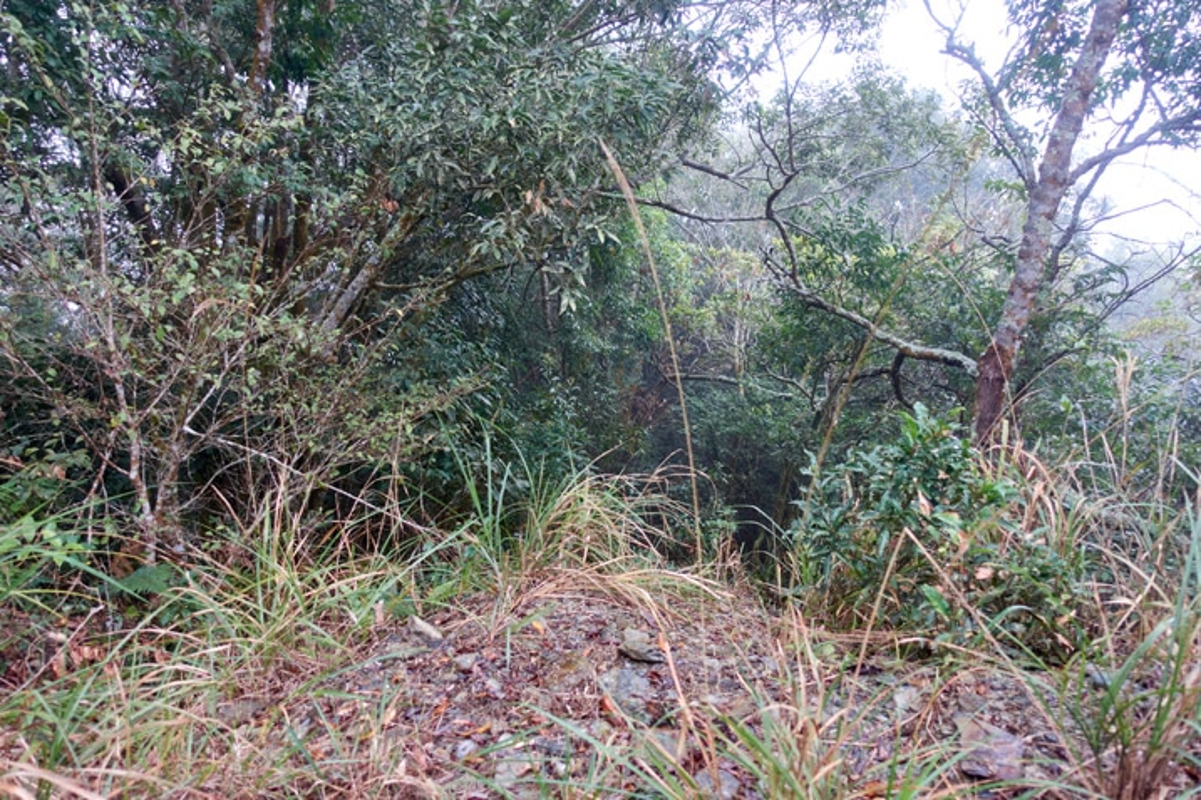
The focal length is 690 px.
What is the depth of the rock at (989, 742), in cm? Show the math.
Edges: (960, 746), (1024, 746)
Actual size ≈ 12.1 cm
Apparent size = 1024 - 960 = 64 px
Distance = focal length · actual size / apparent size = 690 · 12.1 / 64 = 130.5 cm
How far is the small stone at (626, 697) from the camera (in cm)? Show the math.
Edges: (633, 664), (633, 720)
Actual size ≈ 13.5 cm
Apparent size = 720 - 664 = 56 px
Distance = focal length · actual size / apparent size = 690 · 13.5 / 56 = 166.3 cm
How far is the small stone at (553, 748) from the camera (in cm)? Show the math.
Edges: (532, 745), (569, 748)
Actual size ≈ 7.9 cm
Apparent size = √((569 - 532)² + (748 - 745)²) = 37 px
Distance = focal length · actual size / apparent size = 690 · 7.9 / 37 = 147.3 cm
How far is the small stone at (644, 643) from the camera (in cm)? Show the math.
Edges: (619, 650), (661, 650)
Actual size ≈ 11.3 cm
Apparent size = 661 - 619 = 42 px
Distance = focal length · actual size / apparent size = 690 · 11.3 / 42 = 185.6 cm
